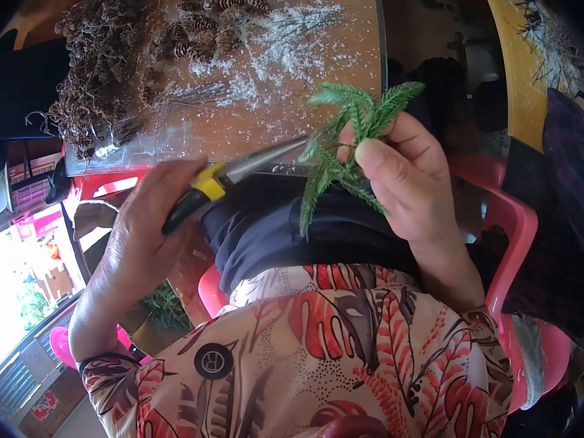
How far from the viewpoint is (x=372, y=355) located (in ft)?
0.541

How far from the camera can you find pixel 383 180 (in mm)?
127

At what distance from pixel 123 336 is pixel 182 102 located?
0.933 meters

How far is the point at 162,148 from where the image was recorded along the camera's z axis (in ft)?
0.945

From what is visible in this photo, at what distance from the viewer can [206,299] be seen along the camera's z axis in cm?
41.0

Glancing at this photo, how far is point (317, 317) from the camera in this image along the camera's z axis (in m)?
0.201

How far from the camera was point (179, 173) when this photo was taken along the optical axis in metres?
0.154

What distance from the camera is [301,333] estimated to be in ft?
0.627

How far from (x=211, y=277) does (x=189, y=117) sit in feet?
0.990

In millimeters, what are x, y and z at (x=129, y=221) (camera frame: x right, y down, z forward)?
(-115, 1, 129)

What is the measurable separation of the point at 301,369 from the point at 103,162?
495 mm

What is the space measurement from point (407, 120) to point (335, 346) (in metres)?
0.185

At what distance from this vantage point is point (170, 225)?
6.06 inches

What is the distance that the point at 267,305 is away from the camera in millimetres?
210

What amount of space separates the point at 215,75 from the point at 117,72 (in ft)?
0.679

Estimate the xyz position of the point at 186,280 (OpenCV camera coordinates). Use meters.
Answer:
(-0.242, 0.141, 0.464)

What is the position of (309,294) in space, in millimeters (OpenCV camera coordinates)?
(18, 75, 212)

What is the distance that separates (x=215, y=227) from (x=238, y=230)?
0.060m
